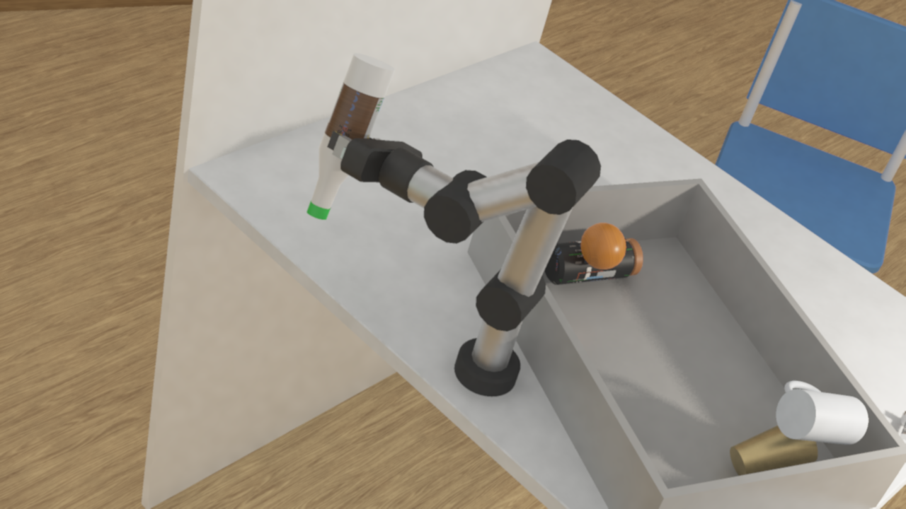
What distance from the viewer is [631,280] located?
215.0cm

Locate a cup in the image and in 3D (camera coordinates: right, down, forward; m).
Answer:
(771, 452), at (0.439, 0.274, 1.830)

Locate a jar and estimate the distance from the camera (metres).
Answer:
(580, 271), 2.070 metres

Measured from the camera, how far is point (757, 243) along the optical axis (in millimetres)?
2308

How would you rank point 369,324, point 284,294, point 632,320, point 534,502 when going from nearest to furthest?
1. point 369,324
2. point 632,320
3. point 284,294
4. point 534,502

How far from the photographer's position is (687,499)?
166.9 centimetres

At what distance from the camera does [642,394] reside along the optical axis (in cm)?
195.3

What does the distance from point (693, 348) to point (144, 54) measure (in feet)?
7.671

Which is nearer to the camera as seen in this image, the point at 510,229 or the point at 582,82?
the point at 510,229

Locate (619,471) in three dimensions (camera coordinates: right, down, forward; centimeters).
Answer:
(21.8, 28.4, 173.9)

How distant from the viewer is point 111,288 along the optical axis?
10.236 feet

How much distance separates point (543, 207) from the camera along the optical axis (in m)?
1.666

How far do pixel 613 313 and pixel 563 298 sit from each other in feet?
0.269

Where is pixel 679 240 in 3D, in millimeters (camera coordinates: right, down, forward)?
(384, -23, 2258)

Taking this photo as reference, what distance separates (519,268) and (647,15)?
3.158m

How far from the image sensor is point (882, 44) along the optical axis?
10.381 ft

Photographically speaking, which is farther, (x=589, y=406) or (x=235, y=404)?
(x=235, y=404)

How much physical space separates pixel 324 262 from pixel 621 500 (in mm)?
593

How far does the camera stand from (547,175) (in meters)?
1.639
